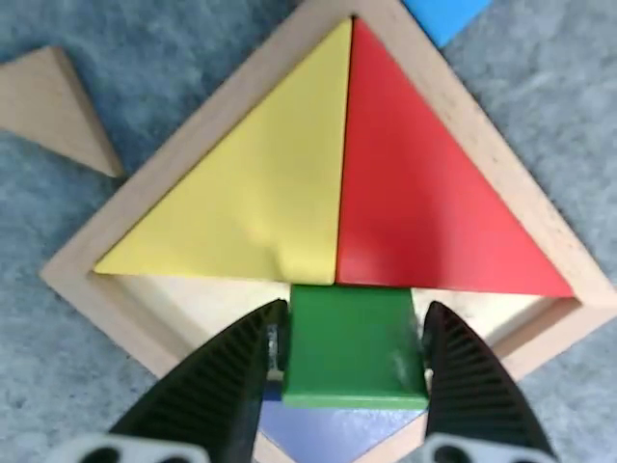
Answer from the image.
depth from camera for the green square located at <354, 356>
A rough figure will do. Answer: around 0.11 m
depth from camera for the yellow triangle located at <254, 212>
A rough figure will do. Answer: around 0.12 m
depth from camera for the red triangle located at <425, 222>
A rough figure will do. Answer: around 0.12 m
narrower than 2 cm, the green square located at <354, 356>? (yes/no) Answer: no
